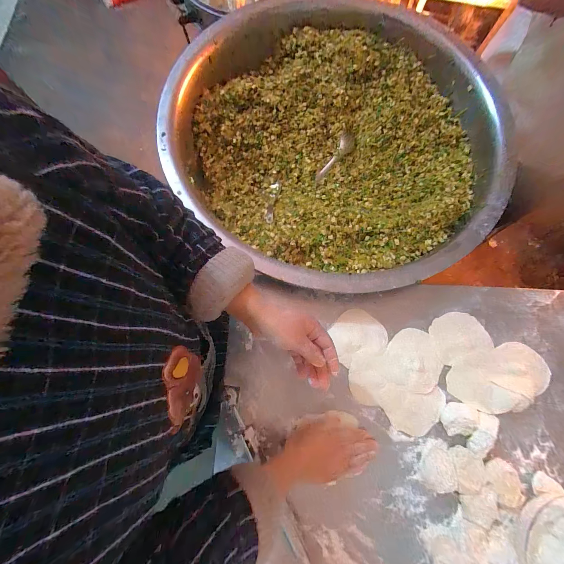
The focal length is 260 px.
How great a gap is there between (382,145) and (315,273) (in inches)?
16.46

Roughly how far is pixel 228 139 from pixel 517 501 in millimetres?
891

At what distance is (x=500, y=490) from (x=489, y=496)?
0.87 inches

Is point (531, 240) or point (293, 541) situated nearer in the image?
point (293, 541)

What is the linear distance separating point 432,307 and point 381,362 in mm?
153

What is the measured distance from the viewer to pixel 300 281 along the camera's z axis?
17.79 inches

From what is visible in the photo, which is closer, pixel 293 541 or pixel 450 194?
pixel 293 541

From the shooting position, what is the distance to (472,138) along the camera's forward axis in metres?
0.60

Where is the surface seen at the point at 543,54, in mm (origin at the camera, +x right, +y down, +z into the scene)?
(510, -443, 479)

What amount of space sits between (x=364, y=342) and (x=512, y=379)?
27.9 centimetres

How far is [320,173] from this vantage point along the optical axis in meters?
0.64

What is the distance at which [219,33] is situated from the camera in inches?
22.47

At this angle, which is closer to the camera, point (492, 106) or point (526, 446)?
point (526, 446)

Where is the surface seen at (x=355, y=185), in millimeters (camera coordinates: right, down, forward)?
(191, -247, 652)

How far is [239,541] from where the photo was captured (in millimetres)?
294

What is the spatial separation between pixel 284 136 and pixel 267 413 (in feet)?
2.07

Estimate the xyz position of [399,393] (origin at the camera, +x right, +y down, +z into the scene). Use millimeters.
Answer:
(213, 200, 462)

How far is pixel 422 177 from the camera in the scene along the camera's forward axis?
1.987 feet

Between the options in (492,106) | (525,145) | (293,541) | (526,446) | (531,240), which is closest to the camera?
(293,541)

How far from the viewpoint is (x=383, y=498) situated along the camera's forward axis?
433 millimetres

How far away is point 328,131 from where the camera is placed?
0.66 m

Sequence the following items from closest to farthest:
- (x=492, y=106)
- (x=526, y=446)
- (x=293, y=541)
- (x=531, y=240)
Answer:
(x=293, y=541) < (x=526, y=446) < (x=492, y=106) < (x=531, y=240)

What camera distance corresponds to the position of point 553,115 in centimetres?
56.4
